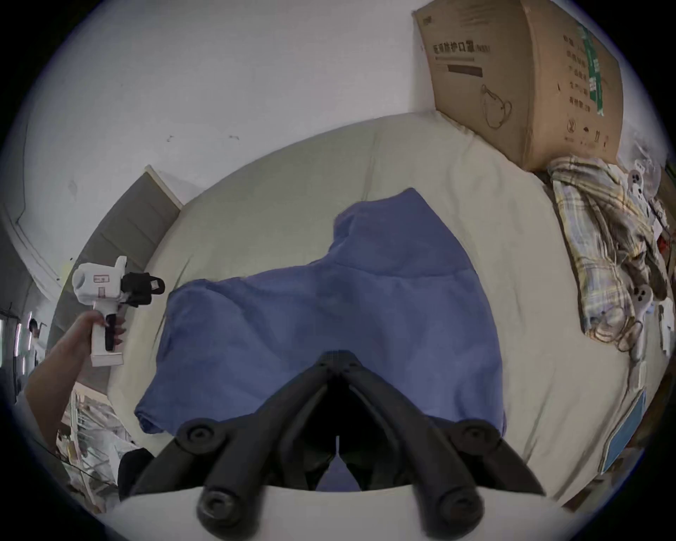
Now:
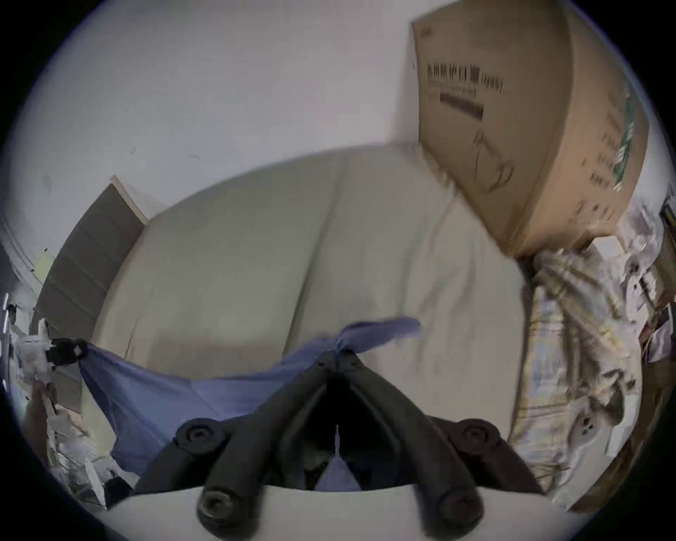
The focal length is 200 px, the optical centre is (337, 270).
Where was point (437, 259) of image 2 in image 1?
[471, 169]
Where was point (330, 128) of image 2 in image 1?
[357, 103]
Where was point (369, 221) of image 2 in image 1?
[410, 153]
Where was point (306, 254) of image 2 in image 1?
[363, 176]
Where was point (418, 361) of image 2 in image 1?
[479, 226]
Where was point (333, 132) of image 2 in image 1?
[361, 107]
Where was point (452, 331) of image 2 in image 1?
[498, 208]
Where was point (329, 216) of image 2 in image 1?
[376, 154]
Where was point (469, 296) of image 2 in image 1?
[503, 189]
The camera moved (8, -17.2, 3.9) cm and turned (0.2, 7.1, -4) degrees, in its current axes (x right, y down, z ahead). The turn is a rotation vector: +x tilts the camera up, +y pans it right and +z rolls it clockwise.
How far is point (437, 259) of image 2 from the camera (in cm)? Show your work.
In image 1: (471, 169)
Lens distortion: too large to triangulate
Depth by eye ~ 31.9 cm
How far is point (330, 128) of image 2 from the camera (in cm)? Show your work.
In image 1: (357, 103)
Lens distortion: too large to triangulate
Depth by eye ~ 62.3 cm
